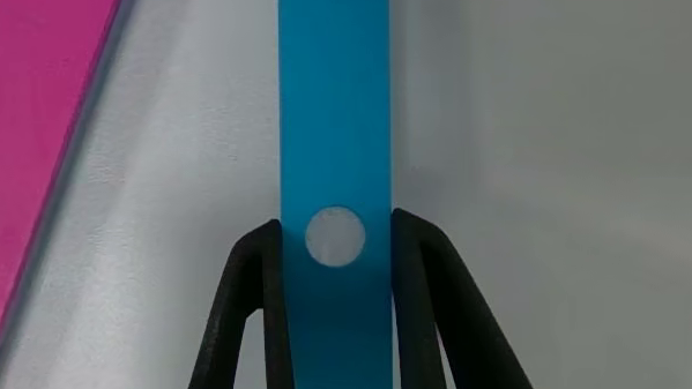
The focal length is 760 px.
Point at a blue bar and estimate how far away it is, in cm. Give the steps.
Position in the image: (334, 81)
Edge pixels: (283, 232), (390, 231)
Size in pixels = sqrt((390 - 283)^2 + (232 - 231)^2) = 107 px
Physical size: about 1.8 cm
Depth = focal length * physical size / size in pixels = 760 * 1.8 / 107 = 12.8 cm
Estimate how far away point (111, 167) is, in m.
0.14
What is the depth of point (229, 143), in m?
0.14
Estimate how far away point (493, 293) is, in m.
0.14
